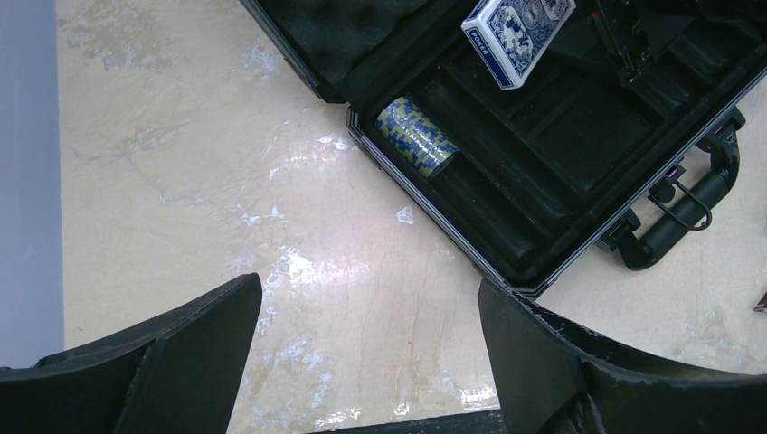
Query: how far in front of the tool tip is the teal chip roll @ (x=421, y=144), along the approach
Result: 18.0 cm.
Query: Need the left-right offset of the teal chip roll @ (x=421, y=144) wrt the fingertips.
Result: Right by 3.5 cm.
